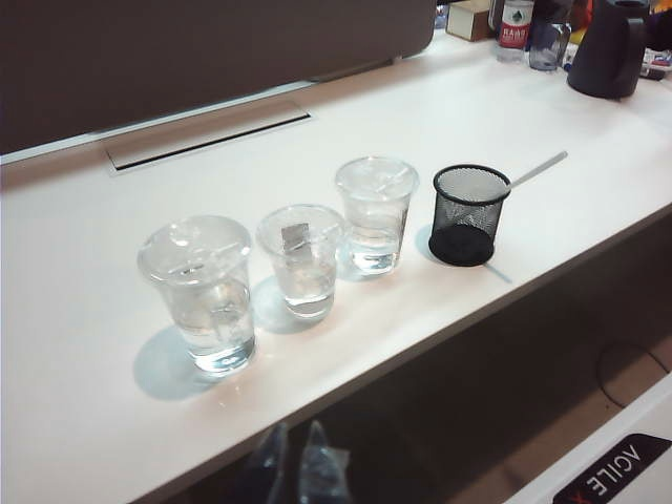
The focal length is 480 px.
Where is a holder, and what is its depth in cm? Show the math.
Location: (468, 210)
Opposite edges: (445, 261), (483, 166)
Span in the image = sqrt((483 - 445)^2 + (261 - 166)^2) = 102 px
Actual span: about 12.8 cm
Distance = focal length * actual span / span in the image = 480 * 12.8 / 102 = 60.2 cm
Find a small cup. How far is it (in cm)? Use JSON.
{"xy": [301, 257], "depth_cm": 47.1}
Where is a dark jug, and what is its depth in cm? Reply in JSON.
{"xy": [607, 48], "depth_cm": 94.5}
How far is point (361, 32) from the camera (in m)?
1.05
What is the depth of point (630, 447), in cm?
41.2
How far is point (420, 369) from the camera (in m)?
1.34
